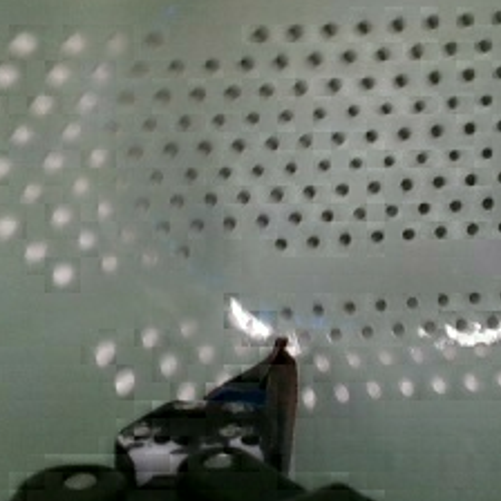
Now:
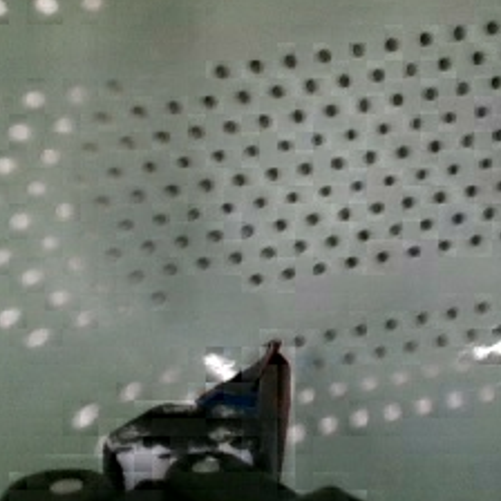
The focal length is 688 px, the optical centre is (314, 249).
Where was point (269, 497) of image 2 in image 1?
on the gripper
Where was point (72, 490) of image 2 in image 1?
on the gripper
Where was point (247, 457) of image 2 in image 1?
on the gripper
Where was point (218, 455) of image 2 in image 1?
on the gripper
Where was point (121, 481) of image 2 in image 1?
on the gripper
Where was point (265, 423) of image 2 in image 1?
on the gripper
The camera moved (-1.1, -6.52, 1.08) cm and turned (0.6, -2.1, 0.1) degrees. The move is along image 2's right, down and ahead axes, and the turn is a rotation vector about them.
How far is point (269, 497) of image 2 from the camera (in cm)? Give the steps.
Match in image 1: it moves with the camera, so can't triangulate
Estimated depth ≈ 9.4 cm
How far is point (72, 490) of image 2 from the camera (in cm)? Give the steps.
Match in image 1: it moves with the camera, so can't triangulate
Estimated depth ≈ 9.5 cm
